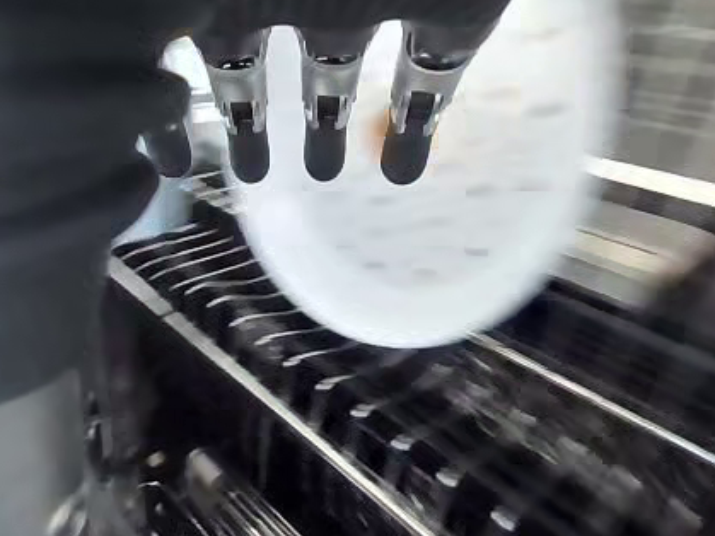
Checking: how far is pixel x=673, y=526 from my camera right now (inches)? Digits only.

7.2

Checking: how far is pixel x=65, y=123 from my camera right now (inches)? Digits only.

2.2

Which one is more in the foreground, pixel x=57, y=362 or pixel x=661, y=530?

pixel x=57, y=362

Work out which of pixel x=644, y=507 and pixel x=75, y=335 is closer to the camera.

pixel x=75, y=335

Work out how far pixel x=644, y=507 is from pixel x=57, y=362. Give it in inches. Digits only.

7.1

